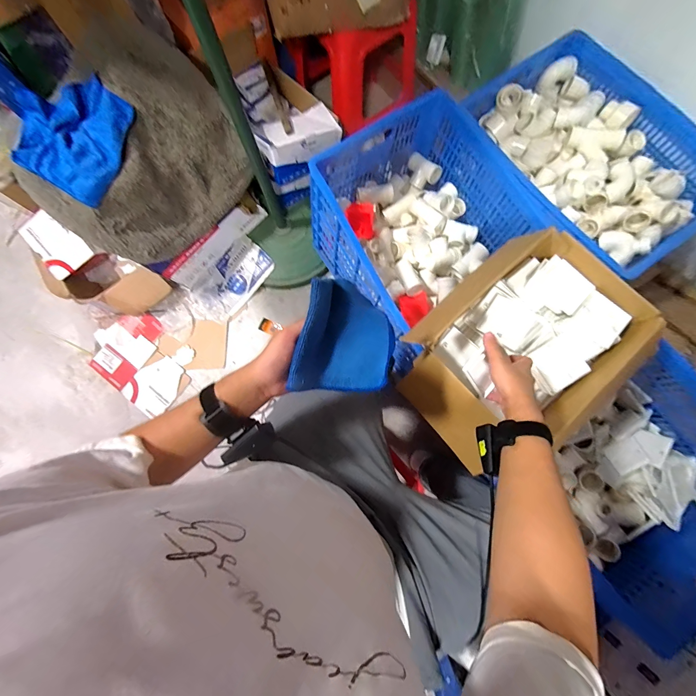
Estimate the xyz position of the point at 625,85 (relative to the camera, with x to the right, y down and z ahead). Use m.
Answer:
(0.759, -0.716, 0.876)

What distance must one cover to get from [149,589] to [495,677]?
251 millimetres

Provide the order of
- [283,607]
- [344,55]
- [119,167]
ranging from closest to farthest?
[283,607], [119,167], [344,55]

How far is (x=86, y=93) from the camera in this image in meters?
0.775

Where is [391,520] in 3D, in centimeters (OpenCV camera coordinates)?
(7.0, 28.1, 52.3)

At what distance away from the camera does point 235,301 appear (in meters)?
1.216

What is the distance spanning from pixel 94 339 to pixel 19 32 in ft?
2.955

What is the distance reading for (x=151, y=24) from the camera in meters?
0.799

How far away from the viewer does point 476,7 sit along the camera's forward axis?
3.043ft

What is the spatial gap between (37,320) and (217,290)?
0.687 metres

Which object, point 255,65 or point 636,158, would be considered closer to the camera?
point 636,158

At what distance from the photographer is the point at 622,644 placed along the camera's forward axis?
2.370 ft

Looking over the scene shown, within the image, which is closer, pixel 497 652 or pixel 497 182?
pixel 497 652

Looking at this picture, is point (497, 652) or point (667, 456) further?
point (667, 456)

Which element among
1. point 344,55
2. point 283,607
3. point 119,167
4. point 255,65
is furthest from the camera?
point 255,65

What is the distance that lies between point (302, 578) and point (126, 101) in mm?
1048

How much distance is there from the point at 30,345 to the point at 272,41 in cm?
137.3

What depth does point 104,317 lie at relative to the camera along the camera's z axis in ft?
3.904

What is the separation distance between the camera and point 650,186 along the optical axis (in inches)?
34.93

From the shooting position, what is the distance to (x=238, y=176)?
3.204 ft

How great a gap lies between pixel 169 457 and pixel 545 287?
0.712m

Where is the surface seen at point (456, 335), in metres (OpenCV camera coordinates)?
(0.222, -0.026, 0.654)

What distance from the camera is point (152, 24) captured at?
0.799 meters
